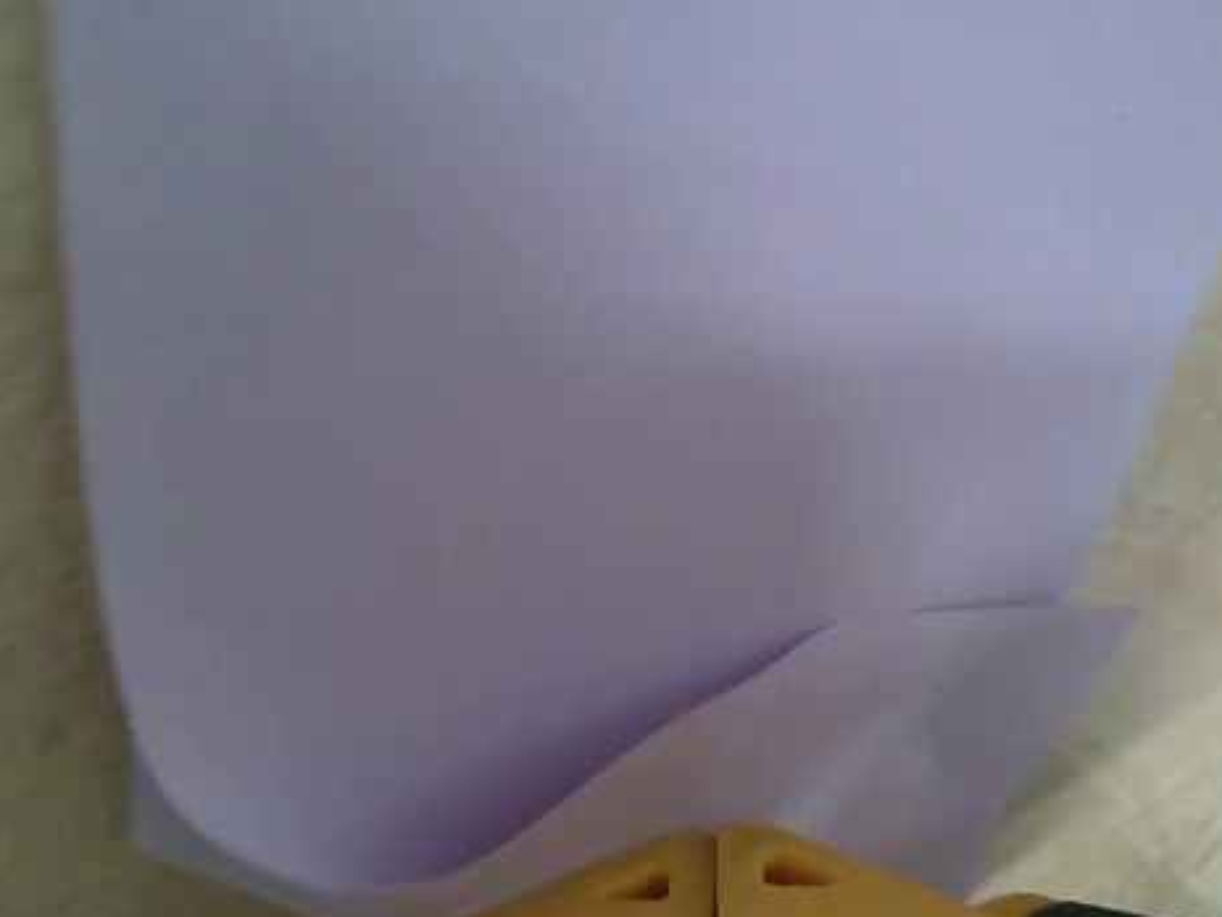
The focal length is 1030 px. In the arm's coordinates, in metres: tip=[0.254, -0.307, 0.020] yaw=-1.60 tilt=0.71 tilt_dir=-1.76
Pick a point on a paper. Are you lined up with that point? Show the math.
Paper: at (614, 280)
Going straight down, the gripper lands at: (686, 848)
Error right in the image ≈ -0.006 m
Error up in the image ≈ 0.057 m
Image right, in the arm's axes = (cos(yaw), sin(yaw)) = (cos(-1.60), sin(-1.60)) = (-0.029, -1.000)
Image up, in the arm's axes = (-sin(yaw), cos(yaw)) = (1.000, -0.029)
Move = error right × image right + error up × image up = -0.006 × (-0.029, -1.000) + 0.057 × (1.000, -0.029) = (0.057, 0.004) m
Target = tip + move = (0.254, -0.307) + (0.057, 0.004) = (0.311, -0.303) m
Distance to move = √(0.057² + 0.004²) = 0.057 m
Lined up (within 0.02 m)? 0.057 ≥ 0.02, so no
